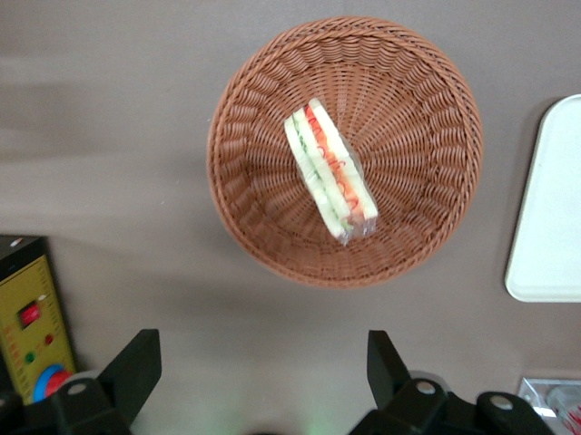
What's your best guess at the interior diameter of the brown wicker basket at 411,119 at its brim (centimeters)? Around 27.3 centimetres.
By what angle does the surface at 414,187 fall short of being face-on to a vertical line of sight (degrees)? Around 2°.
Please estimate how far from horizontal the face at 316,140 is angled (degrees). Around 46°.
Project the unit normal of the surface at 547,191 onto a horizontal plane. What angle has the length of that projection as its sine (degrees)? Around 1°.
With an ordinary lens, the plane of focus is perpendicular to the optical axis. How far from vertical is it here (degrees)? Around 70°.
